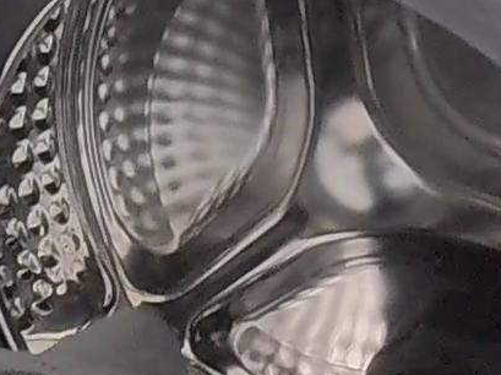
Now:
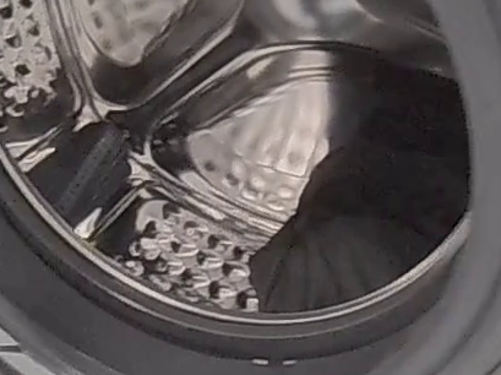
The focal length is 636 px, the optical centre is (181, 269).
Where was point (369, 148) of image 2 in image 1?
[438, 338]
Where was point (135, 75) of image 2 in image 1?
[172, 264]
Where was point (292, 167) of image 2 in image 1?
[345, 355]
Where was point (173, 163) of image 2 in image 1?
[216, 358]
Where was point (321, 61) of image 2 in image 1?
[380, 246]
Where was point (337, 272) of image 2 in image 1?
out of view
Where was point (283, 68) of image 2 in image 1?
[339, 255]
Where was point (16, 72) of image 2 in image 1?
[42, 264]
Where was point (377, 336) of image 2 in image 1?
out of view
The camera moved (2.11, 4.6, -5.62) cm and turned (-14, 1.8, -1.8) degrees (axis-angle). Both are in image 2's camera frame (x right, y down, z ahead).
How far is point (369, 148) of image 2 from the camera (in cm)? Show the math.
Match in image 1: (438, 338)
Lens distortion: too large to triangulate
Depth by eye: about 51.9 cm
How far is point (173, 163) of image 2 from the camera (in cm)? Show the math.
Match in image 1: (216, 358)
Lens distortion: small
Without the rotation = (216, 358) rotated by (14, -1.8, 1.8) degrees = (195, 203)
Shift in y = 203 - 163 = 40 px
Pixels from centre = 203 - 269 = -66 px
Depth = (focal length * move down - pixels from centre * move ahead) / shift = (636 * 4.6 - (-66) * (-5.62)) / 40 = (2925.6 - 370.92) / 40 = 2554.68 / 40 = 63.9 cm
